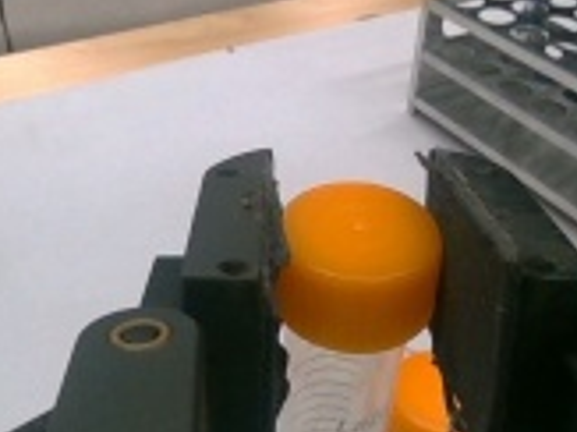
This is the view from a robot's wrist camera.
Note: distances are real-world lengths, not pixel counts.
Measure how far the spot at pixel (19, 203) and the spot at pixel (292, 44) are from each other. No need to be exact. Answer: 233 mm.
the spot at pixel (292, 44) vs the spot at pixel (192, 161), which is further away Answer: The spot at pixel (292, 44).
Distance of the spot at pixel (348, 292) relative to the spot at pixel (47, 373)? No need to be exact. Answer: 224 mm.
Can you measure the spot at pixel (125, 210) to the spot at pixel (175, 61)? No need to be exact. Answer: 159 mm.
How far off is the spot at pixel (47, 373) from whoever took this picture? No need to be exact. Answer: 289 mm.
